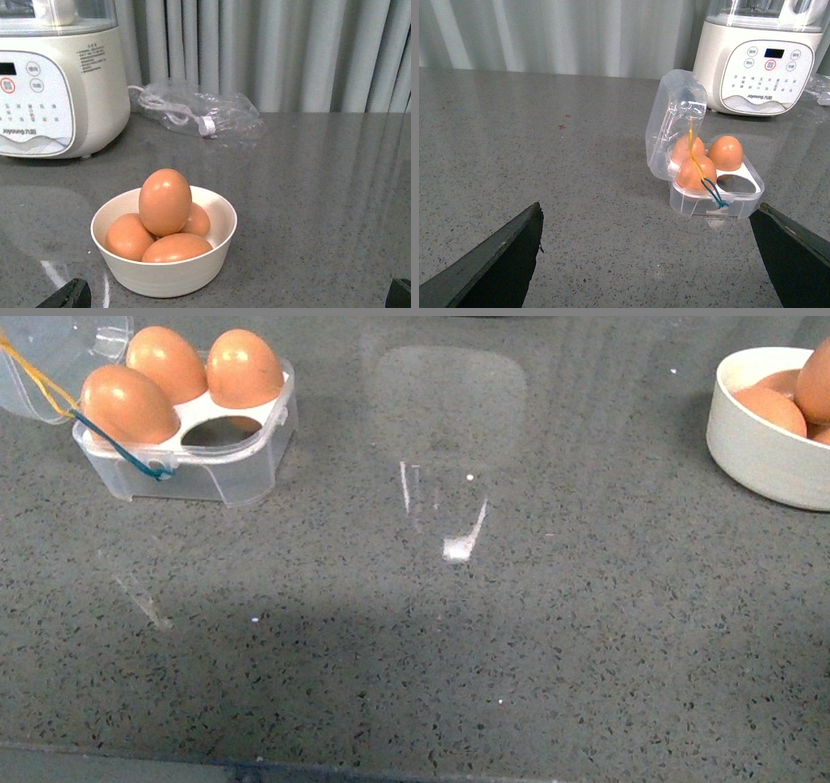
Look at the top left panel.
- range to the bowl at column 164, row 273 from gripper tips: 0.163 m.
